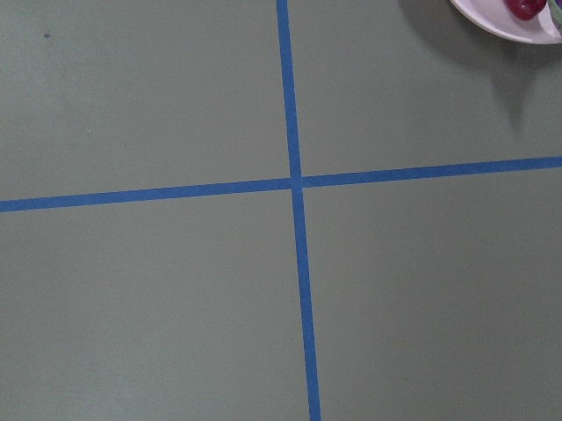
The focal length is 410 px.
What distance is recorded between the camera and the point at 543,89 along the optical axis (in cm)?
36.8

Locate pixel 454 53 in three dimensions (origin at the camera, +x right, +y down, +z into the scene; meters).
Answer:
(0.157, -0.145, 0.369)

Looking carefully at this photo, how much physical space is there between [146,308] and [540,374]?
1.195ft

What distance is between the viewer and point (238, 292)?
372 millimetres

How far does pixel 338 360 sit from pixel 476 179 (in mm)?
207

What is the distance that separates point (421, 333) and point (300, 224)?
14.8 centimetres

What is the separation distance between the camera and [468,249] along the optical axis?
0.369m

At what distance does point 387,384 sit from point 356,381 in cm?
2.8

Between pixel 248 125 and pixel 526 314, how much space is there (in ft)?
1.002

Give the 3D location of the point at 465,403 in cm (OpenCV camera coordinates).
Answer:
(16.8, 17.5, 37.0)

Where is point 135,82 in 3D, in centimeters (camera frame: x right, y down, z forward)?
(-13.3, -11.9, 37.3)

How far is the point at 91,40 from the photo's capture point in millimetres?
373

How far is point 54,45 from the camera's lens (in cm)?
37.4

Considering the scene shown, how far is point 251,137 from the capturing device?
37.1 cm

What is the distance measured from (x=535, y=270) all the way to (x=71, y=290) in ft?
1.389

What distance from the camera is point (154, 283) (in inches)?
14.70

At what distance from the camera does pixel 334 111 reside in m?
0.370

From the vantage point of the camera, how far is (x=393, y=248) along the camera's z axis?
14.57 inches
